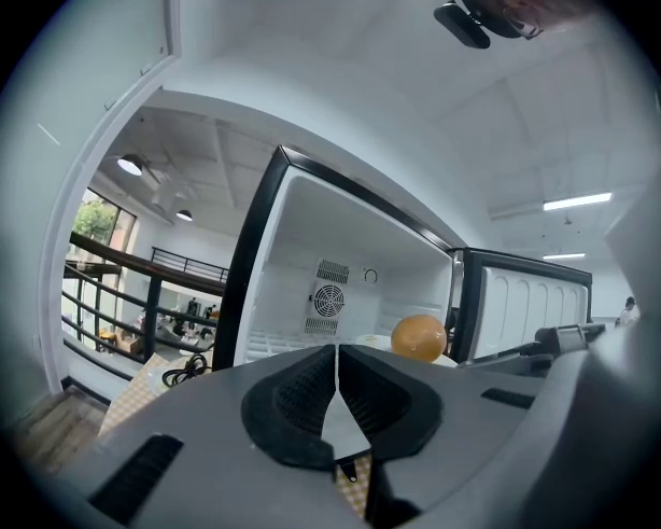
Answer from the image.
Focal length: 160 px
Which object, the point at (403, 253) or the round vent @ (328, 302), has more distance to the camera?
The round vent @ (328, 302) is farther.
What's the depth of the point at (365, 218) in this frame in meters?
Roughly 0.24 meters.
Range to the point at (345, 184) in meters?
The point at (345, 184) sits about 0.20 meters away.
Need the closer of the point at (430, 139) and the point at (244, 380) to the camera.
That would be the point at (244, 380).
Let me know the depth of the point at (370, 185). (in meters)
1.45 meters, roughly.
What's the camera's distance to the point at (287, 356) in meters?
About 0.09 meters.
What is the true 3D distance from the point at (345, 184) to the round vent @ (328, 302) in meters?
approx 0.29 meters
